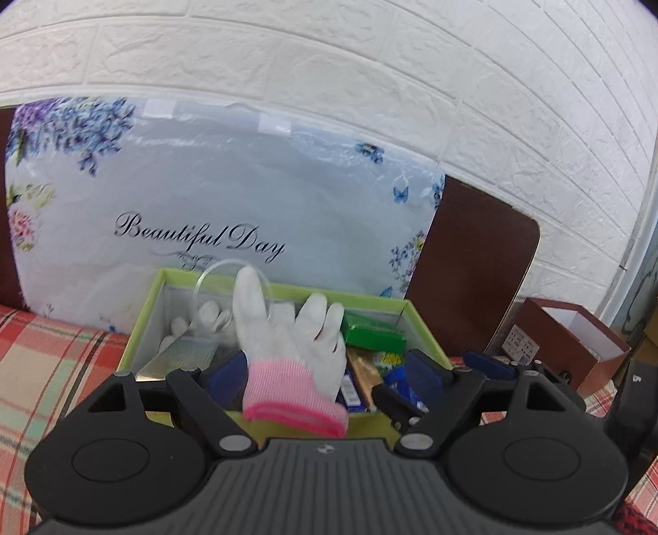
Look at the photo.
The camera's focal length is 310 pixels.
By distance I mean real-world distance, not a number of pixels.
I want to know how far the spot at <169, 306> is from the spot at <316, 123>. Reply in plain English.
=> Close to 0.237 m.
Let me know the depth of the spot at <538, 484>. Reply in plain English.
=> Somewhere near 0.037 m.
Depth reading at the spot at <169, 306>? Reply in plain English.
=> 0.289 m.
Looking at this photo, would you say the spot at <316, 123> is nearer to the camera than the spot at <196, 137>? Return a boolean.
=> false
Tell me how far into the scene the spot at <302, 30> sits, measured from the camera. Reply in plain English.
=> Somewhere near 0.228 m.
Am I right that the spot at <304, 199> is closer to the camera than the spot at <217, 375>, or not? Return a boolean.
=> false
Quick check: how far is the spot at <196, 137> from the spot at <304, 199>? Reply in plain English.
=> Somewhere around 0.117 m.
